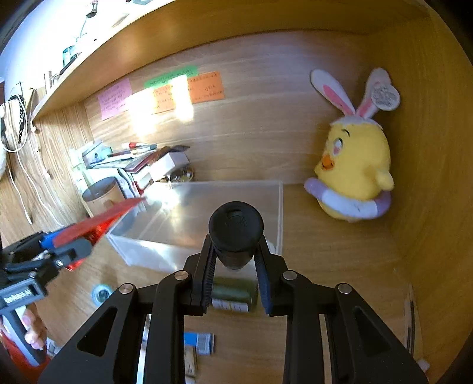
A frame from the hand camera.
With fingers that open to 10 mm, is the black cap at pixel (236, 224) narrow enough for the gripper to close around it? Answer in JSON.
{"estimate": false}
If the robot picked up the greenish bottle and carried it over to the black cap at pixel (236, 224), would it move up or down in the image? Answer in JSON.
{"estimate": "up"}
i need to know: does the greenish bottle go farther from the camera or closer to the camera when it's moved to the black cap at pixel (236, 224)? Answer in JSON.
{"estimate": "closer"}
